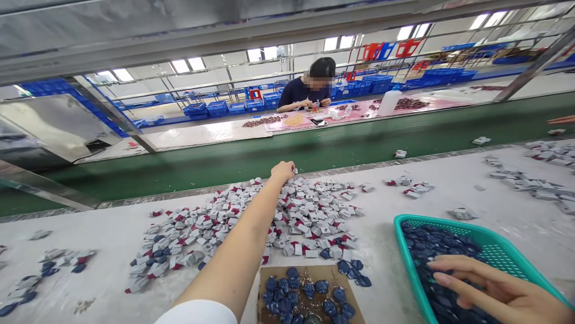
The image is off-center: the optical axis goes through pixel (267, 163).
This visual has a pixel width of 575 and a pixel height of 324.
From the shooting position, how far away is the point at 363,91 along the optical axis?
3.61 meters

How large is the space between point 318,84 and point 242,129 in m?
0.74

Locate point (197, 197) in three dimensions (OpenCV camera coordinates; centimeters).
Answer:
(-23.2, 14.8, 47.1)

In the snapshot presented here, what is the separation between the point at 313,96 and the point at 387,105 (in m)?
0.54

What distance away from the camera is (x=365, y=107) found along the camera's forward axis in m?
0.99

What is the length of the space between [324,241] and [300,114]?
1.01 m

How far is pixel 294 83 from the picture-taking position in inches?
42.88

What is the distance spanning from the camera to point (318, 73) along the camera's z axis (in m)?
0.88

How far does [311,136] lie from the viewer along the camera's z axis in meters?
0.74

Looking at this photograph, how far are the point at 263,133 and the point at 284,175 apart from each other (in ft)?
1.75

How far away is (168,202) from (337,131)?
0.86 metres

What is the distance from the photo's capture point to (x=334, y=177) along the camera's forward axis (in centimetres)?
45.8

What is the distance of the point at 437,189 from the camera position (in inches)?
15.10

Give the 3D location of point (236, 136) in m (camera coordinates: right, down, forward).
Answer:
(-0.180, -0.212, 0.826)

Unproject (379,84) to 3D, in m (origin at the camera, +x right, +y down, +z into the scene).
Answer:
(2.770, -2.620, 3.520)

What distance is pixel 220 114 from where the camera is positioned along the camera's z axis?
3.66m

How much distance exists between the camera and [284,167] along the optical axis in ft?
1.36
